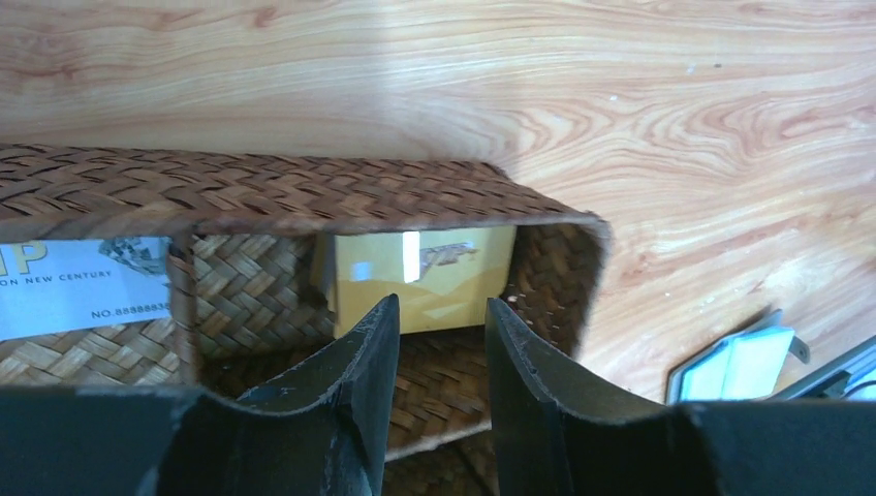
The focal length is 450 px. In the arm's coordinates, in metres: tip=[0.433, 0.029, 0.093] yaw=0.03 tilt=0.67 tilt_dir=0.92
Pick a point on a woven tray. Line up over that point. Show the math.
Woven tray: at (311, 190)
Spot straight below the gripper: (389, 252)
Gap right in the image: about -0.034 m
Gap up in the image: about 0.035 m
Image right, in the arm's axes = (cos(yaw), sin(yaw)) = (cos(0.03), sin(0.03)) = (1.000, 0.030)
Image up, in the arm's axes = (-sin(yaw), cos(yaw)) = (-0.030, 1.000)
Move = gap right * image right + gap up * image up = -0.034 * (1.000, 0.030) + 0.035 * (-0.030, 1.000) = (-0.035, 0.034) m
Target = tip + move = (0.433, 0.029) + (-0.035, 0.034) = (0.398, 0.063) m
Distance to move = sqrt((-0.035)^2 + 0.034^2) = 0.049 m
Lined up already (within 0.02 m)? 0.049 >= 0.02, so no
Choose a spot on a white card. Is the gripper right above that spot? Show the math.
White card: at (83, 284)
Spot straight below the gripper: (389, 252)
Gap right in the image: about -0.110 m
Gap up in the image: about 0.001 m
Image right, in the arm's axes = (cos(yaw), sin(yaw)) = (cos(0.03), sin(0.03)) = (1.000, 0.030)
Image up, in the arm's axes = (-sin(yaw), cos(yaw)) = (-0.030, 1.000)
Move = gap right * image right + gap up * image up = -0.110 * (1.000, 0.030) + 0.001 * (-0.030, 1.000) = (-0.110, -0.002) m
Target = tip + move = (0.433, 0.029) + (-0.110, -0.002) = (0.323, 0.027) m
Distance to move = sqrt((-0.110)^2 + (-0.002)^2) = 0.110 m
Lined up (within 0.02 m)? 0.110 >= 0.02, so no
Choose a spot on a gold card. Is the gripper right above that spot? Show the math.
Gold card: at (424, 273)
Spot straight below the gripper: (389, 252)
Gap right in the image: about 0.017 m
Gap up in the image: about -0.014 m
Image right, in the arm's axes = (cos(yaw), sin(yaw)) = (cos(0.03), sin(0.03)) = (1.000, 0.030)
Image up, in the arm's axes = (-sin(yaw), cos(yaw)) = (-0.030, 1.000)
Move = gap right * image right + gap up * image up = 0.017 * (1.000, 0.030) + (-0.014) * (-0.030, 1.000) = (0.017, -0.013) m
Target = tip + move = (0.433, 0.029) + (0.017, -0.013) = (0.450, 0.016) m
Distance to move = sqrt(0.017^2 + (-0.013)^2) = 0.021 m
Lined up (within 0.02 m)? 0.021 >= 0.02, so no
